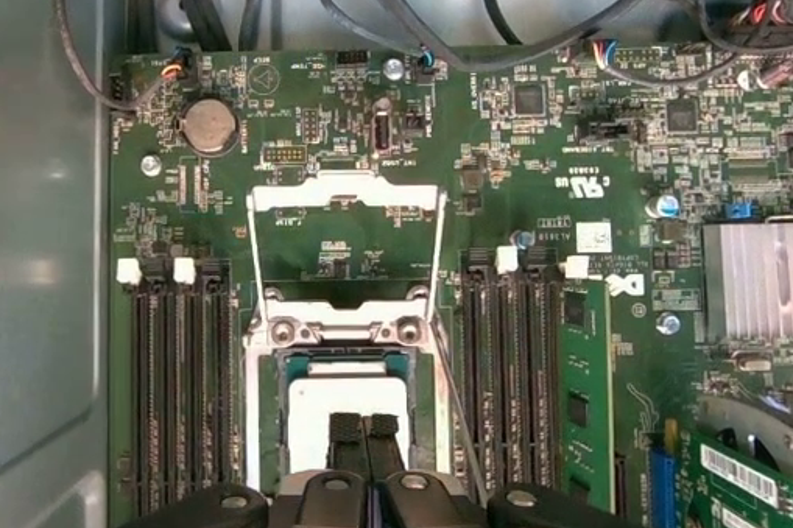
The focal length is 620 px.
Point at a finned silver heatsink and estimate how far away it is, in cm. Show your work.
Pixel: (765, 270)
Endpoints: (766, 223), (769, 338)
Size in pixels = √((769 − 766)² + (338 − 223)²) = 115 px
Real size ≈ 4.1 cm
Depth = focal length × real size ÷ size in pixels = 620 × 4.1 ÷ 115 = 22.1 cm
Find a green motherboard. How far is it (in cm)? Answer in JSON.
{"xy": [578, 240], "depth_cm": 23.3}
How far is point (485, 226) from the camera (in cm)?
23.5
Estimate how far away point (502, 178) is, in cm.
23.6
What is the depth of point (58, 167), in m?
0.204
